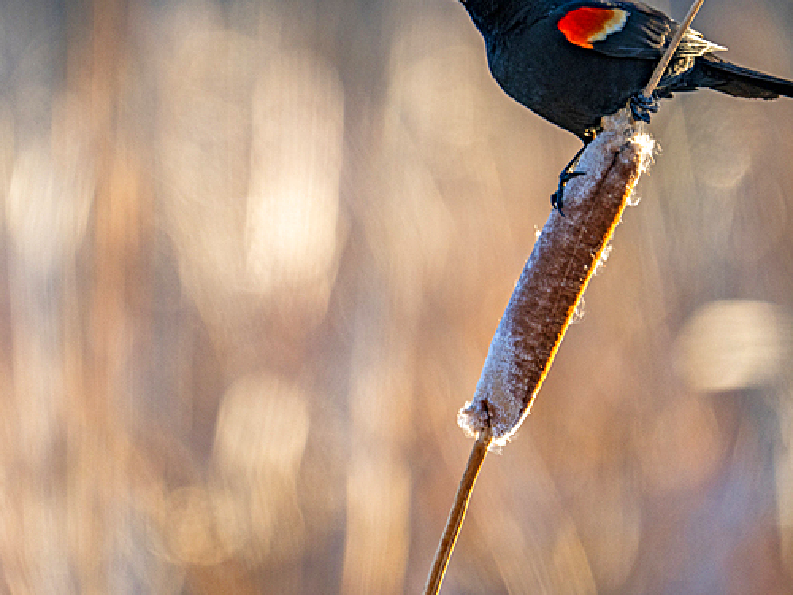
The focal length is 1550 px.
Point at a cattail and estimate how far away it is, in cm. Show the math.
Location: (557, 278)
Endpoints: (478, 437), (630, 116)
Size in pixels = √((630 - 478)² + (437 - 116)²) = 355 px
Actual size ≈ 15.7 cm
Depth = focal length × actual size / size in pixels = 1550 × 15.7 / 355 = 68.5 cm
